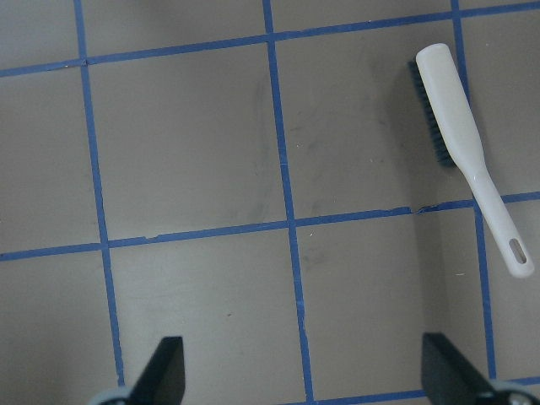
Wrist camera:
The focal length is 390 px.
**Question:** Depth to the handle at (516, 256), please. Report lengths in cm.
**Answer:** 41.2 cm

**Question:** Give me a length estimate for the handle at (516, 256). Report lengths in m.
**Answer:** 0.119 m

